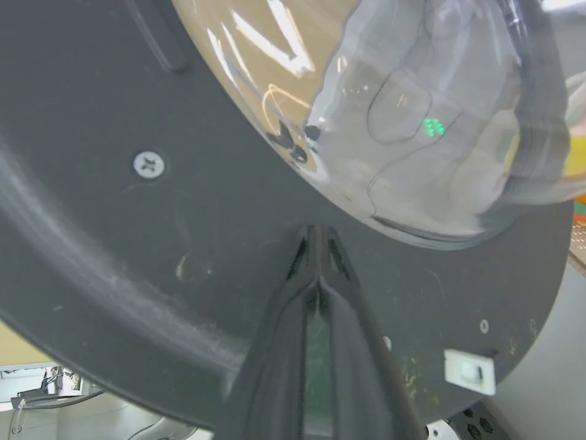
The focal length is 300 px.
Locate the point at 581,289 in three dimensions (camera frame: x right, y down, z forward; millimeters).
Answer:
(447, 108, 425)

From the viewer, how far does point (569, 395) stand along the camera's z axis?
0.417 metres

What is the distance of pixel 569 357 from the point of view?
1.390 feet

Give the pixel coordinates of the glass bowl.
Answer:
[412,122]

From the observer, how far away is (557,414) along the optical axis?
16.77 inches

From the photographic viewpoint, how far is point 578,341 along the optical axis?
419mm

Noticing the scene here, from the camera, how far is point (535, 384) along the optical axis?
459 mm

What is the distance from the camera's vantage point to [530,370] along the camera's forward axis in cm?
46.8

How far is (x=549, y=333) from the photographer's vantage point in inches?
17.82

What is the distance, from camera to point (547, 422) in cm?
43.4
